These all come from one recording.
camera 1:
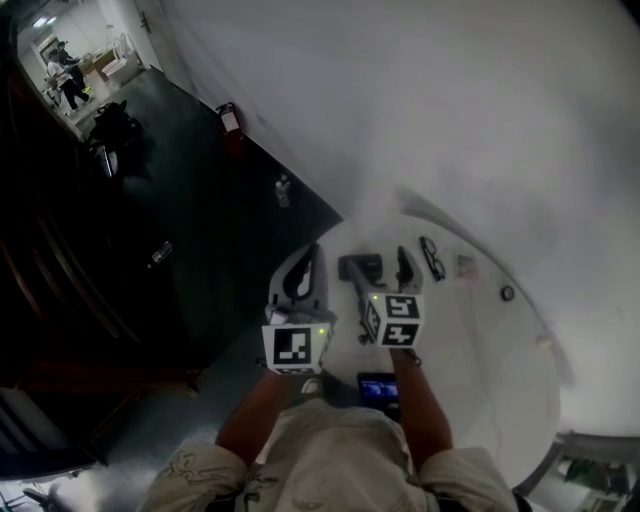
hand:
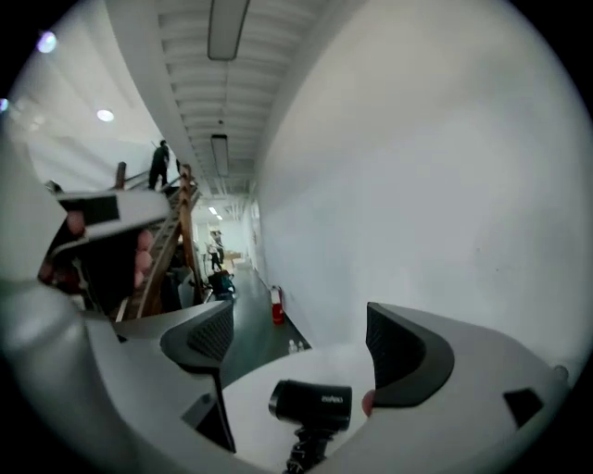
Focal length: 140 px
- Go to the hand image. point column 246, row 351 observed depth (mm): 1150
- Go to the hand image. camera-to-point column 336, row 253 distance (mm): 669
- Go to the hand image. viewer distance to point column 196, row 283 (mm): 2011
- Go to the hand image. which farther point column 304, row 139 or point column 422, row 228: point column 304, row 139
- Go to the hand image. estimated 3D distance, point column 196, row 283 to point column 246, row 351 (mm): 1499
